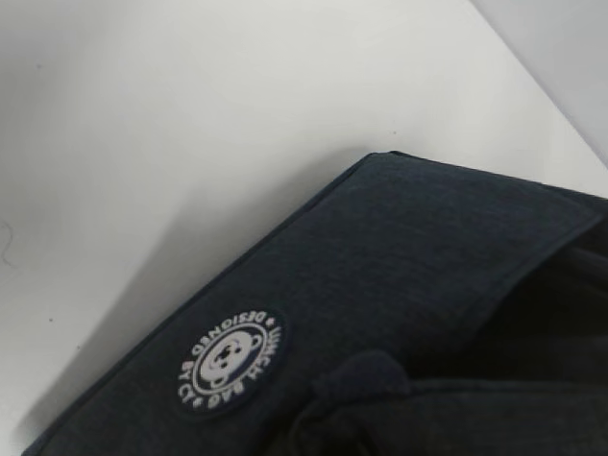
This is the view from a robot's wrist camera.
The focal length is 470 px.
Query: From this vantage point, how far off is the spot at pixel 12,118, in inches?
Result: roughly 9.5 inches
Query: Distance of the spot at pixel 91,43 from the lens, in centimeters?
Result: roughly 26.6 centimeters
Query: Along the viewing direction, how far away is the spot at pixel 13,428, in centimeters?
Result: roughly 22.6 centimeters
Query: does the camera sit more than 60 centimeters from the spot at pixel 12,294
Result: no
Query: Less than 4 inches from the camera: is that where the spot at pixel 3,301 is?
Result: no
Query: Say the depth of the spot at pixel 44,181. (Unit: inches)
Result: roughly 9.7 inches
